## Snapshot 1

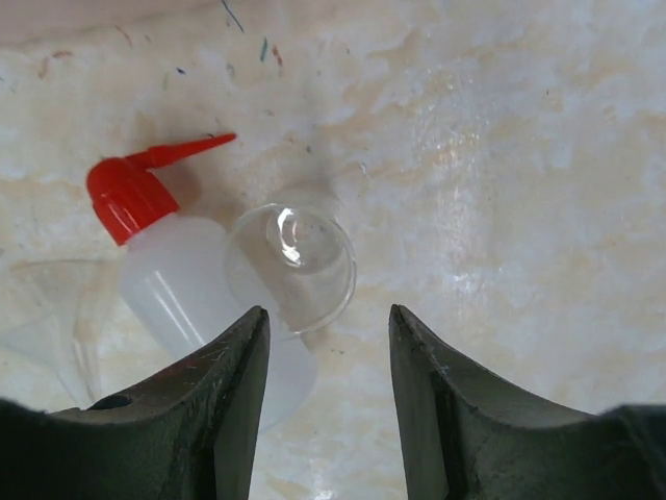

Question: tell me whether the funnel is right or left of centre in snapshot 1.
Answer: left

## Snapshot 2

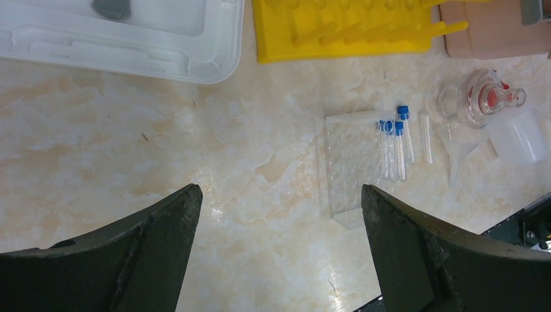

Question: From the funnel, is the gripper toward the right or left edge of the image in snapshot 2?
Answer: left

